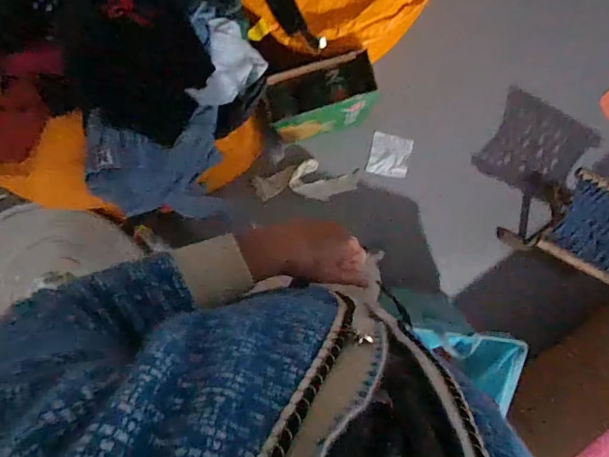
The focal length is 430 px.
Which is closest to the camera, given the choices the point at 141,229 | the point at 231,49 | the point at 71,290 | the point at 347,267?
the point at 71,290

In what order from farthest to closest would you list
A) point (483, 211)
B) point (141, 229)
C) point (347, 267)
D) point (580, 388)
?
point (483, 211)
point (580, 388)
point (141, 229)
point (347, 267)

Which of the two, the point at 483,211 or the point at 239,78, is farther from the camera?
the point at 483,211

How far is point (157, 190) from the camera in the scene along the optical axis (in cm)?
92.5

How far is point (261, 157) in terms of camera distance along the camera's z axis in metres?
1.378

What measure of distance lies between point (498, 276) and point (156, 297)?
1.314m

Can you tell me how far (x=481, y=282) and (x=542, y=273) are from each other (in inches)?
9.87

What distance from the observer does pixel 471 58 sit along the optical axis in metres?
1.674

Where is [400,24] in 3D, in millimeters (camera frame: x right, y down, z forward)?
(231, -474, 1046)

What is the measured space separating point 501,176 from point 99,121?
46.91 inches

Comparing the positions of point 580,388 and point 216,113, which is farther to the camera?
point 580,388

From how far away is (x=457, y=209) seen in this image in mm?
1601

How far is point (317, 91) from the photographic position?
3.681 ft

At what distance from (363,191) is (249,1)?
2.024 feet

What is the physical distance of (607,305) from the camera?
108.3 centimetres

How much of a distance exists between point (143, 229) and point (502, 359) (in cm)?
93.1

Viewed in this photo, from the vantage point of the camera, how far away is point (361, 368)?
0.871ft

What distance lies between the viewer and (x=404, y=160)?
1378mm

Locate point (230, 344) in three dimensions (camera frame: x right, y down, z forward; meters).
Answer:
(-0.043, 0.070, 0.257)

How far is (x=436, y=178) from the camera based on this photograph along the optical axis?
1701 millimetres

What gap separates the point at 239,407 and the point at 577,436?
57.92 inches

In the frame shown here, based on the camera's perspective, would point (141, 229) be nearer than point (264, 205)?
Yes

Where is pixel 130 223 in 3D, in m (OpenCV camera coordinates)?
(-0.401, -0.007, 1.056)
